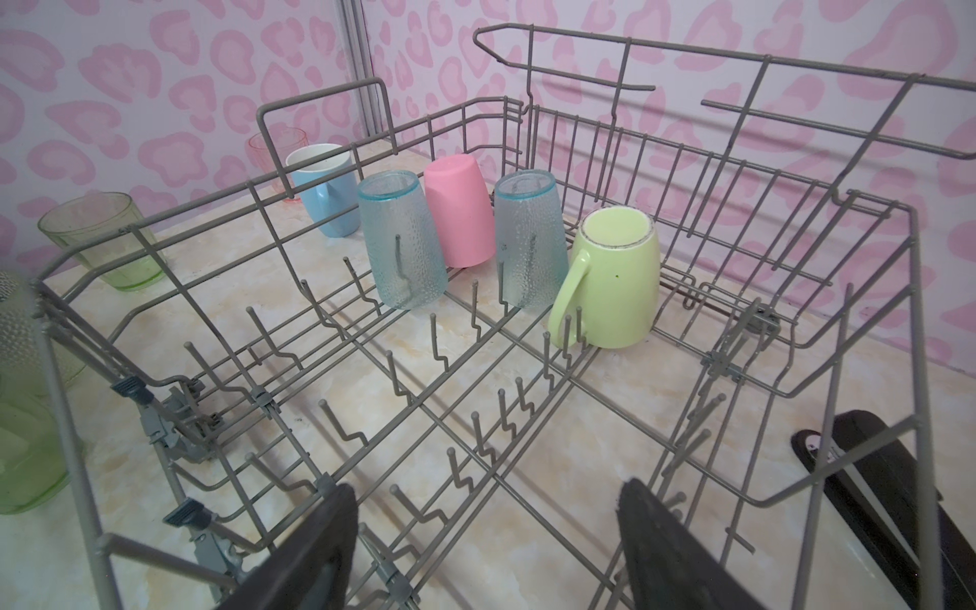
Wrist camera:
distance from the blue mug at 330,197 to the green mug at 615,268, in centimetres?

I'd say 37.8 centimetres.

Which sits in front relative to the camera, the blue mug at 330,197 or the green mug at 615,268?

I'd say the green mug.

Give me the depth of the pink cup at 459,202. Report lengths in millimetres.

It's roughly 376 millimetres from the lens.

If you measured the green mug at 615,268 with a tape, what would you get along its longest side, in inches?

4.7 inches.

